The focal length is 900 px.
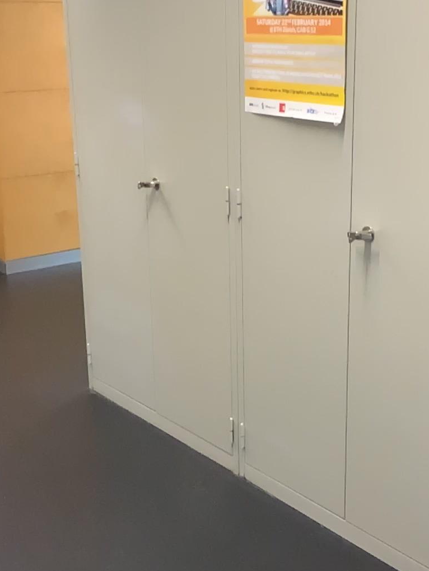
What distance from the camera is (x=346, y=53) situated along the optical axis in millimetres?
2290

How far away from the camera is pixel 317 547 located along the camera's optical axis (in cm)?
264

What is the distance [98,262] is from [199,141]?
89 centimetres

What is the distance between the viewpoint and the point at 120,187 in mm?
3346

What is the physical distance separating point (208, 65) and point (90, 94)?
0.75m

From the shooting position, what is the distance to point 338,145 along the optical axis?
2.39 m

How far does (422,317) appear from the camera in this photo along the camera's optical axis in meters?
2.27

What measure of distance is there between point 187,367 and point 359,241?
1043mm

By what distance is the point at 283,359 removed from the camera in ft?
9.02

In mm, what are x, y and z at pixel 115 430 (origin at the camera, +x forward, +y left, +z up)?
(3400, 370, -546)

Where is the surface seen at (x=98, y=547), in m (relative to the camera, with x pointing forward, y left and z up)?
(2.67, 0.34, -0.77)

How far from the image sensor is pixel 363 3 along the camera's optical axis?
221cm

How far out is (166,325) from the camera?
3266mm

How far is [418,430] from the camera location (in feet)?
7.74

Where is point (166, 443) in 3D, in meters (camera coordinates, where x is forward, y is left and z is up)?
(3.29, 0.18, -0.58)
